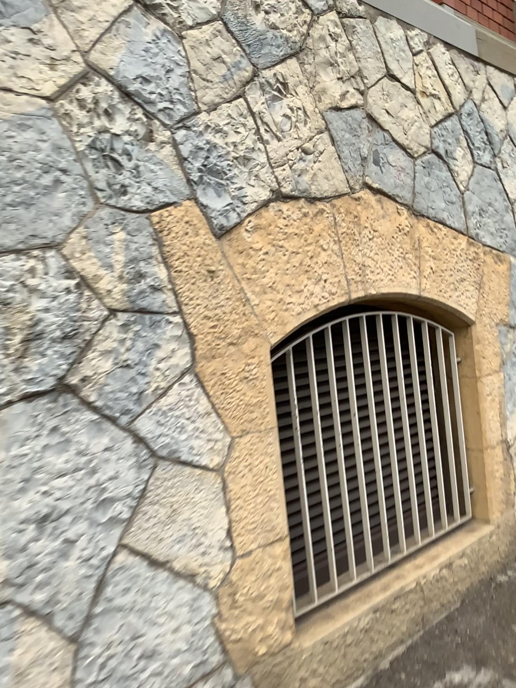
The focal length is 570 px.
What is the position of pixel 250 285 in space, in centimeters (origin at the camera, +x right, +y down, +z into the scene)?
(-2, -16, 181)

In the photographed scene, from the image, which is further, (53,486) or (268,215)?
(268,215)

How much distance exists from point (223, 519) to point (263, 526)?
0.16m

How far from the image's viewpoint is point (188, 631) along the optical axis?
1.57 metres

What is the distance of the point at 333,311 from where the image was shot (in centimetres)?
223

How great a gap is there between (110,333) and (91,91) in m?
0.63

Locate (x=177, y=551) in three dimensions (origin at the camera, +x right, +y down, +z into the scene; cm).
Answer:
(-22, 59, 157)

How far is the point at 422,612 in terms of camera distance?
2328 mm

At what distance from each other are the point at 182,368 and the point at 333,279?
73cm

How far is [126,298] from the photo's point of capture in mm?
1525

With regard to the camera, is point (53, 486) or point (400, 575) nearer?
point (53, 486)

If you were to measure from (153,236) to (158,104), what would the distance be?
1.26 feet

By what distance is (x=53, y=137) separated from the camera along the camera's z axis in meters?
1.41

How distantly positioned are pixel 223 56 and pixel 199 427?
1156 mm

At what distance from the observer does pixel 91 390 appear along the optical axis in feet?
4.73

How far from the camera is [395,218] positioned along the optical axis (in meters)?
2.38

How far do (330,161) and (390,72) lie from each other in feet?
2.02

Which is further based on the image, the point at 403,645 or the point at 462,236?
the point at 462,236

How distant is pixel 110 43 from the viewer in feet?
5.03

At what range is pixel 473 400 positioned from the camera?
2.75m

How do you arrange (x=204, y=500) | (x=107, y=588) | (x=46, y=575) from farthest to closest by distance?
(x=204, y=500) > (x=107, y=588) > (x=46, y=575)

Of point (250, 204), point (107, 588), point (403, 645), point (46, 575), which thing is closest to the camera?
point (46, 575)

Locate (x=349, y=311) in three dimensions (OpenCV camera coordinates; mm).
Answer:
(375, -100, 2316)
